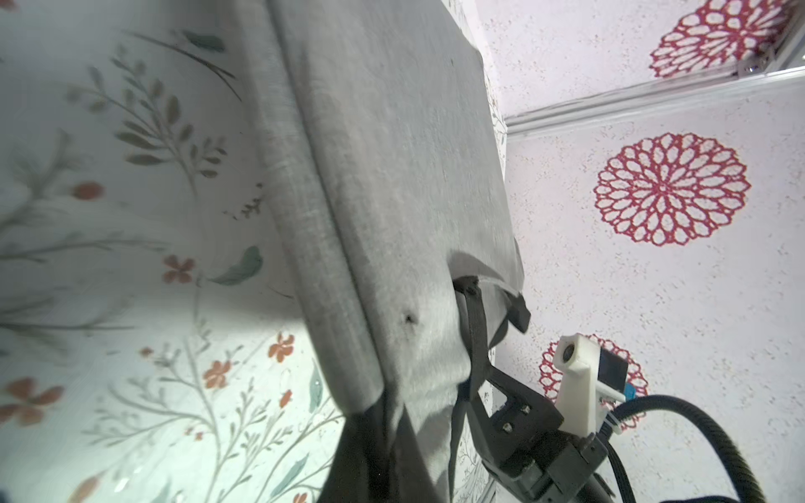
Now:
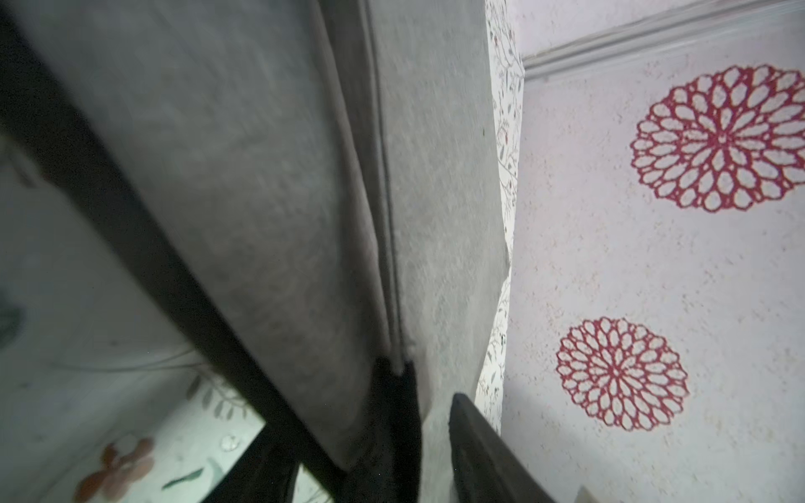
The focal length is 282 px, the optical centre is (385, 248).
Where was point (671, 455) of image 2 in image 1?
[638, 456]
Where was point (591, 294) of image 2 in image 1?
[567, 313]
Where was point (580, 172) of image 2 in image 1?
[555, 210]
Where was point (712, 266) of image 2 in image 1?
[661, 290]
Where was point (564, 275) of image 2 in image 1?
[544, 297]
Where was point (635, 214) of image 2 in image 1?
[600, 246]
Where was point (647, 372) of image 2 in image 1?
hidden
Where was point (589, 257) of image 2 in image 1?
[564, 281]
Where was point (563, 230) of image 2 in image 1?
[542, 258]
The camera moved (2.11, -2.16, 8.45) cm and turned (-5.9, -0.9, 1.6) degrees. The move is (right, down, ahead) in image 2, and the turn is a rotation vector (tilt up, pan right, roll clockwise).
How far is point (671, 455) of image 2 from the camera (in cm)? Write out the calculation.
Same point in image 1: (638, 456)
Lens distortion: small, but non-square pixels can throw off triangulation
Depth ≈ 43.4 cm
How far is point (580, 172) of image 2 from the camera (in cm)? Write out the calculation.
Same point in image 1: (555, 210)
Lens distortion: small
With the camera's turn undone = (555, 210) rotated by (5.9, 0.9, -1.6) degrees = (563, 174)
Parallax in x = 563 - 580 = -17 px
Pixels from centre = 563 - 385 = 178 px
Depth = (focal length · move right - pixels from centre · move ahead) / parallax = (282 · 2.11 - 178 · 8.45) / (-17) = (595.02 - 1504.1) / (-17) = -909.08 / (-17) = 53.5 cm
